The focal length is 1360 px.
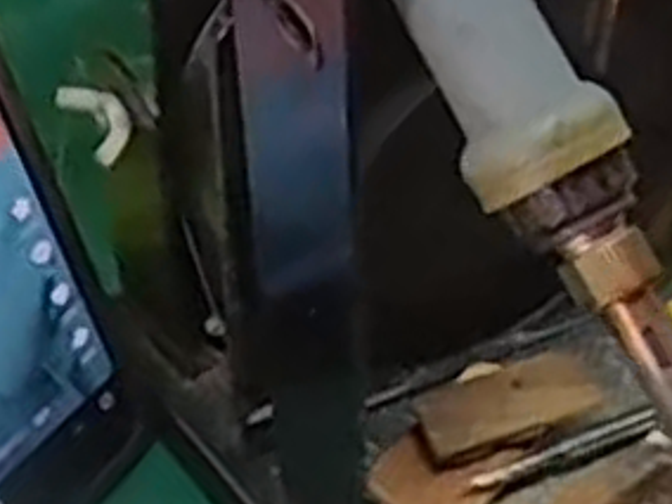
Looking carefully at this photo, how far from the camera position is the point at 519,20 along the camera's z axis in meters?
0.192

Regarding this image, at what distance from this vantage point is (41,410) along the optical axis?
30.0cm

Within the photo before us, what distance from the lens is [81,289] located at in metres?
0.302

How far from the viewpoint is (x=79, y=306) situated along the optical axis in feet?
0.991

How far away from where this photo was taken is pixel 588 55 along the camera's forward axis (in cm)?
33.6

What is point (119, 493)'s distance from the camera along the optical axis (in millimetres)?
323

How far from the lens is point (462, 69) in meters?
0.191

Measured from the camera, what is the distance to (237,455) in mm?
312

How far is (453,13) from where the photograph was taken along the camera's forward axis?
18.9cm
